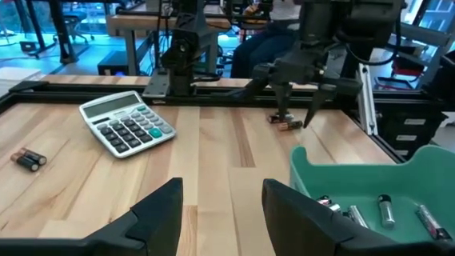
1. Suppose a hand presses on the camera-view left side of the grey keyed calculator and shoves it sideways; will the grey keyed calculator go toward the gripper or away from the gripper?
Toward the gripper.
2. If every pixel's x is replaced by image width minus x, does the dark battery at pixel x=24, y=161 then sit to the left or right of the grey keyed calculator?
Right.
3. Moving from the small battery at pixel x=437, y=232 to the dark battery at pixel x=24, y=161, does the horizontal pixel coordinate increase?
No.
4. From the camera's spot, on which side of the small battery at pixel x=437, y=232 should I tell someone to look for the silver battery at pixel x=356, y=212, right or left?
Left.
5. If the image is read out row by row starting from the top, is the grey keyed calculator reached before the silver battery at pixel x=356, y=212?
Yes.
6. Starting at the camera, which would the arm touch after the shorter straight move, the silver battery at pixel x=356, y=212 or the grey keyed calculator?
The silver battery.
